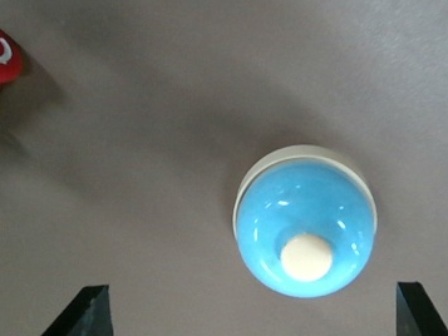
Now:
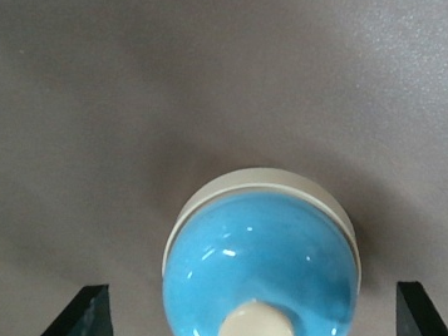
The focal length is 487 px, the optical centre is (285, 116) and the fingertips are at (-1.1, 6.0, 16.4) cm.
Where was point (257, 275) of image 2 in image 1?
[306, 216]
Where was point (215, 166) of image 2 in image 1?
[268, 145]
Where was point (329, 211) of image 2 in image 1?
[355, 175]
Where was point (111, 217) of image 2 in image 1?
[192, 184]
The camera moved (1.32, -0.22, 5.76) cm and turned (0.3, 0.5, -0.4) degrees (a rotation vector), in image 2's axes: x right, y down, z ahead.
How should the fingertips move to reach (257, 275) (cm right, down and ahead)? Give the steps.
In image 1: (306, 216)
Lens distortion: small
Corrected for the turn = (306, 216) rotated by (-0.3, -0.5, 0.4) degrees = (301, 219)
Shift in y = 219 - 275 = -56 px
Pixels from centre = 219 - 116 = 103 px
Depth = (focal length * move down - pixels from centre * move ahead) / shift = (487 * (-0.22) - 103 * 5.76) / (-56) = (-107.14 - 593.28) / (-56) = -700.42 / (-56) = 12.5 cm
Right of the camera = (x - centre x) * depth / focal length = (257 - 285) * 12.5 / 487 = -0.7 cm
Down from the camera = (y - centre y) * depth / focal length = (275 - 116) * 12.5 / 487 = 4.1 cm
Offset = (right, down, depth) - fingertips = (-0.7, 4.1, 12.5) - (-1.1, 6.0, 16.4) = (0.4, -1.9, -3.9) cm
Is that point where the fingertips would close? no
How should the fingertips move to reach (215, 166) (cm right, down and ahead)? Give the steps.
In image 1: (268, 145)
Lens distortion: small
Corrected for the turn = (268, 145) rotated by (-0.3, -0.5, 0.4) degrees = (264, 147)
Shift in x = 264 - 215 = 49 px
Pixels from centre = 264 - 285 = -21 px
Depth = (focal length * move right - pixels from centre * move ahead) / shift = (487 * 1.32 - (-21) * 5.76) / 49 = (642.84 - (-120.96)) / 49 = 763.8 / 49 = 15.6 cm
Right of the camera = (x - centre x) * depth / focal length = (215 - 285) * 15.6 / 487 = -2.2 cm
Down from the camera = (y - centre y) * depth / focal length = (166 - 116) * 15.6 / 487 = 1.6 cm
Offset = (right, down, depth) - fingertips = (-2.2, 1.6, 15.6) - (-1.1, 6.0, 16.4) = (-1.1, -4.4, -0.8) cm
Is that point where the fingertips would close? no
